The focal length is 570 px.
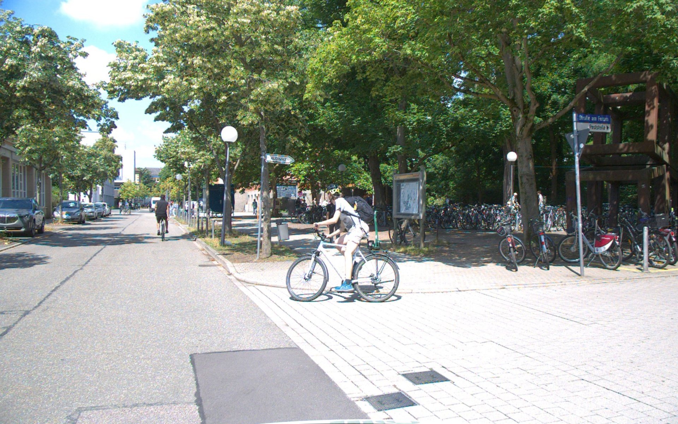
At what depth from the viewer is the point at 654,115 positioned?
1942 cm

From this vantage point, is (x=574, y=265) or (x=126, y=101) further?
(x=126, y=101)

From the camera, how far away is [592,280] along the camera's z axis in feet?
32.6

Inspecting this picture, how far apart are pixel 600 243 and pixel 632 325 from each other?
5.10 metres

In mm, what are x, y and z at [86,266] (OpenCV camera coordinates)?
(-6215, 1335, 13749)

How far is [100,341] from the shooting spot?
6.40 metres

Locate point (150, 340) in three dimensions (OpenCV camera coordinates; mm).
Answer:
(-2163, 1408, 6372)

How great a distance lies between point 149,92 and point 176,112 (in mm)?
4396

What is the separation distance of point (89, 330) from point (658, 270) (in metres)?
9.90

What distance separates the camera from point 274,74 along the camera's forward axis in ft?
46.9

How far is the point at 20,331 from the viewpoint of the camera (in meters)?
6.71

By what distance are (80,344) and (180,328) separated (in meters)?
1.20

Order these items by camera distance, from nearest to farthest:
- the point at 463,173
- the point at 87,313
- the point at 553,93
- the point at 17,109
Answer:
the point at 87,313, the point at 17,109, the point at 553,93, the point at 463,173

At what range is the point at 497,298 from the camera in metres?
8.60

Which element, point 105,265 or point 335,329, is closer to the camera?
point 335,329

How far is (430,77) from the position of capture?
53.4 feet

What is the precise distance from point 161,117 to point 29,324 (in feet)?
65.1

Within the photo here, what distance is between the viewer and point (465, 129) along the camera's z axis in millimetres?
21017

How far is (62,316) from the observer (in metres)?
7.57

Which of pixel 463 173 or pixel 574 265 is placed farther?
pixel 463 173

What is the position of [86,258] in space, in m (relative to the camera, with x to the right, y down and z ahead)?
(-7.10, 1.32, 15.68)

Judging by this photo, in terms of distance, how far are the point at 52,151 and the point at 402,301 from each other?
2691 centimetres

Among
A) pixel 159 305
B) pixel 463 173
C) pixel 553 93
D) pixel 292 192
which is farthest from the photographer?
pixel 292 192
